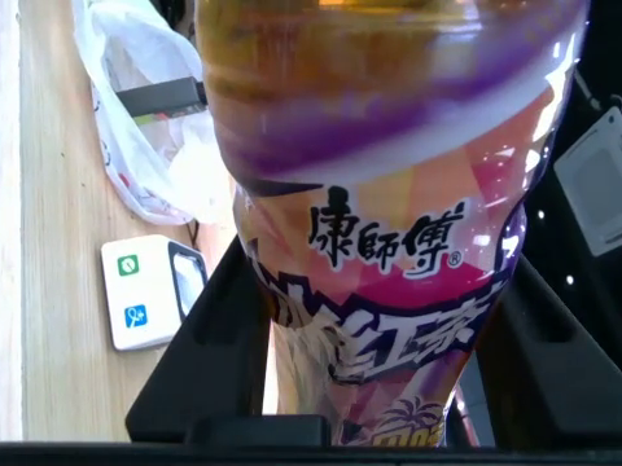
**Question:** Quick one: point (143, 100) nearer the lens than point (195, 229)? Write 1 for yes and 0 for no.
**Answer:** 1

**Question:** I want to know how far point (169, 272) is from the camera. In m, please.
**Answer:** approximately 0.385 m

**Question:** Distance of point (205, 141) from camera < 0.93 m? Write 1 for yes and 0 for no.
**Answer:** 1

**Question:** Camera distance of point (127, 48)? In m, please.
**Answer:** approximately 0.587 m

